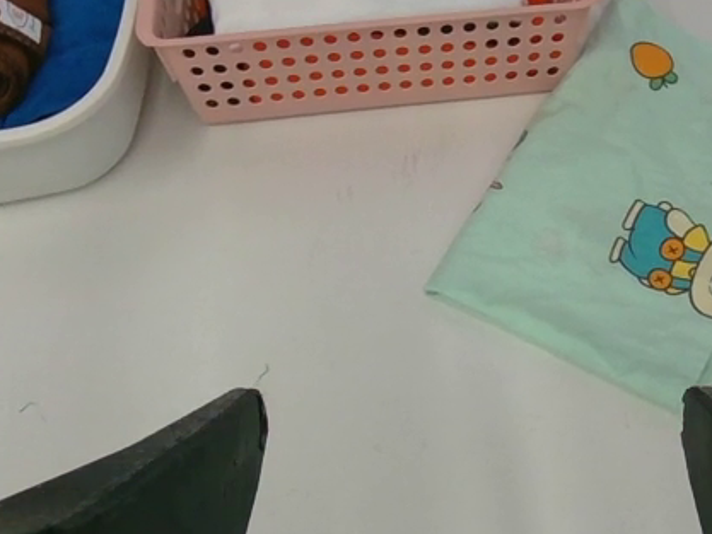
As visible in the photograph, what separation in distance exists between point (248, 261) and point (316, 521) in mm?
173

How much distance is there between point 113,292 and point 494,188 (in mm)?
247

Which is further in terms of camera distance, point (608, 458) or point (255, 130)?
point (255, 130)

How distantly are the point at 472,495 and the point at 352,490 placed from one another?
65 mm

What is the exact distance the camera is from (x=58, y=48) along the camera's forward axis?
49.9 cm

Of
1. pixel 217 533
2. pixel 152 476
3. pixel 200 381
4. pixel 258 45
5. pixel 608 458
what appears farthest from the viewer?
pixel 258 45

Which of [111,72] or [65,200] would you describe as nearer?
[111,72]

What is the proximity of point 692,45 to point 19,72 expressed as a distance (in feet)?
1.466

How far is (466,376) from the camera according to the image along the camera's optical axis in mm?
424

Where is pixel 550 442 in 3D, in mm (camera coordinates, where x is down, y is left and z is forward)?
(98, -109, 396)

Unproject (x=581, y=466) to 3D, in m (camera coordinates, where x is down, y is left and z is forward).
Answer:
(0.110, -0.124, 0.386)

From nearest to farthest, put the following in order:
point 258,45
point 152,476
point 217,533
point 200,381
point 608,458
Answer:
point 152,476 → point 217,533 → point 608,458 → point 200,381 → point 258,45

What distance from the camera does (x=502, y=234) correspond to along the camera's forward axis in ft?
1.497

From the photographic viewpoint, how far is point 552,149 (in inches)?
18.96

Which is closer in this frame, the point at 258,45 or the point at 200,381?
the point at 200,381

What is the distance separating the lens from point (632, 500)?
0.372m

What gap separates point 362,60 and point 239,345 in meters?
0.204

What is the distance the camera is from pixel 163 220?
51.4 cm

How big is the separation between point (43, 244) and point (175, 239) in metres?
0.085

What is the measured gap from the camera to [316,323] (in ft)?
1.502

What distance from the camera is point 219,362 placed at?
45.3cm

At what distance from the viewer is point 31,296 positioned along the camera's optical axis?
496mm

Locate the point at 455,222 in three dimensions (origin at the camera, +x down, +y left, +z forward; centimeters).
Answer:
(-2.9, -6.6, 48.3)
